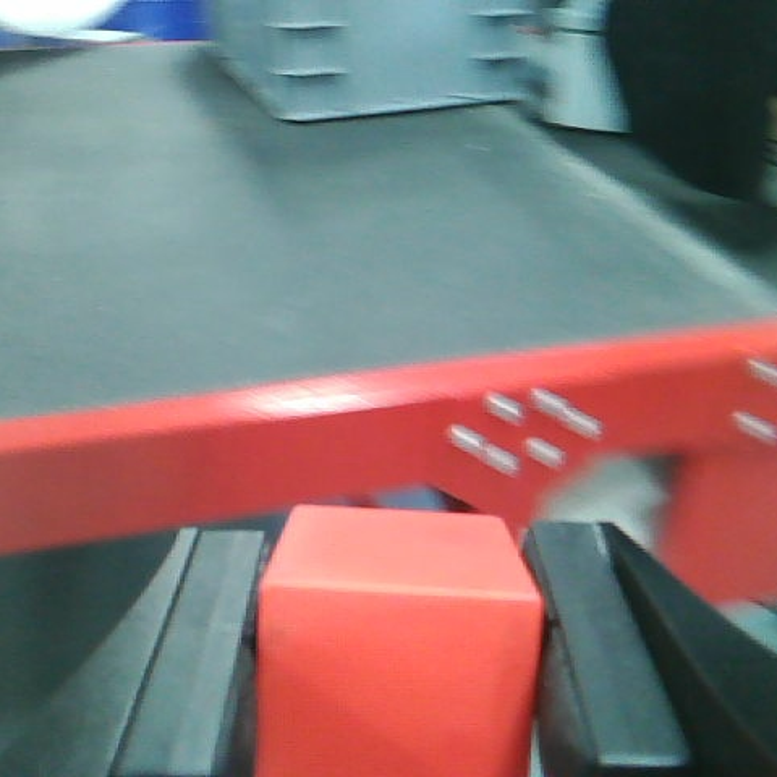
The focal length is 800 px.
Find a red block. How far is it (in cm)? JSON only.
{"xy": [399, 619], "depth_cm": 9.3}
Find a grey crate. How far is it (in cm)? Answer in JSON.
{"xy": [316, 60], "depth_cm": 107.5}
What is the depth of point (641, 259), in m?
0.798
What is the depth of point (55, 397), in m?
0.596
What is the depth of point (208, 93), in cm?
130.1
